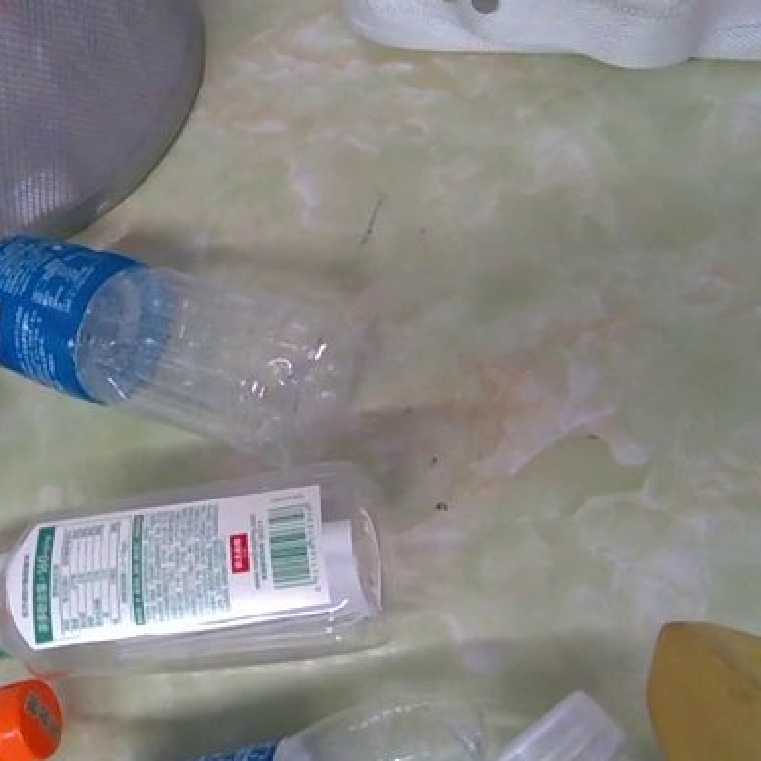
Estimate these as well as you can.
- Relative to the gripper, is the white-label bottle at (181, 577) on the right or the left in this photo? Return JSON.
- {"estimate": "left"}
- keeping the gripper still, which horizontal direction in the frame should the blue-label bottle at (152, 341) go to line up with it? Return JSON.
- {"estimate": "right"}
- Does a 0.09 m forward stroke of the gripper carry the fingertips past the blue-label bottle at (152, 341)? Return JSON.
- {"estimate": false}
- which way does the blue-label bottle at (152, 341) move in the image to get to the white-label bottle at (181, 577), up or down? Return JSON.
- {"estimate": "down"}
